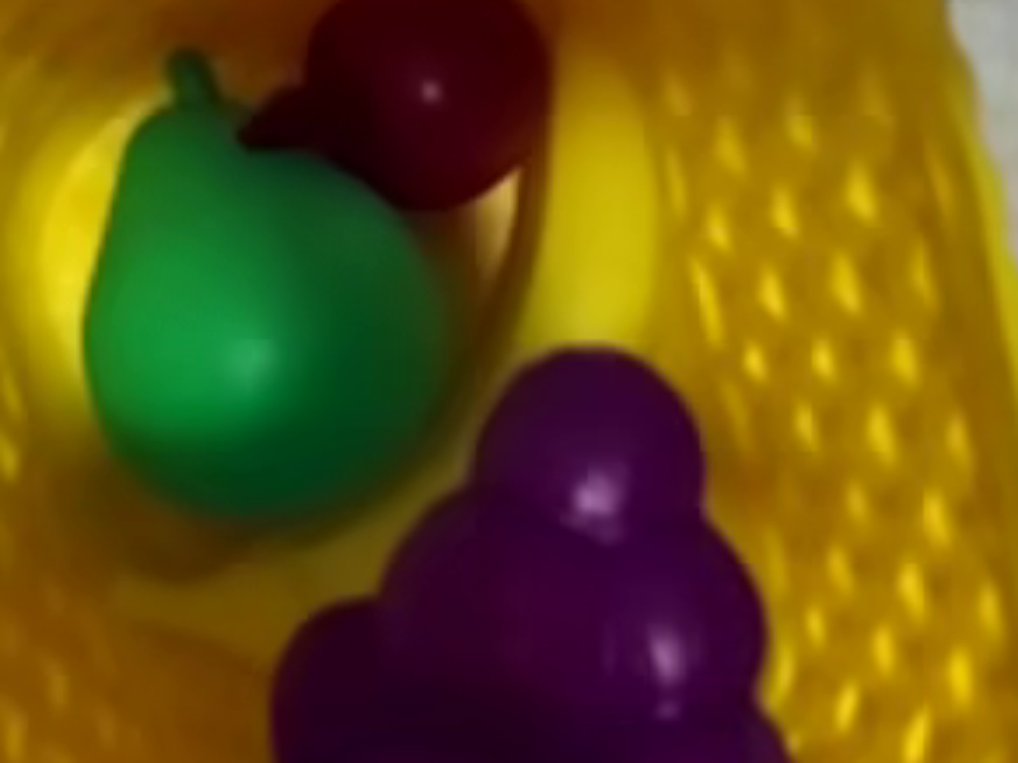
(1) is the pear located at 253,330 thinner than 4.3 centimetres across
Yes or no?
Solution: No
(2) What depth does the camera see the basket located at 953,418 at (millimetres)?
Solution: Approximately 219 millimetres
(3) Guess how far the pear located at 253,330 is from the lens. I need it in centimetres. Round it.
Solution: Approximately 21 centimetres
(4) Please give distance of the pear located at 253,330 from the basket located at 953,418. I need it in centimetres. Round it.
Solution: Approximately 11 centimetres
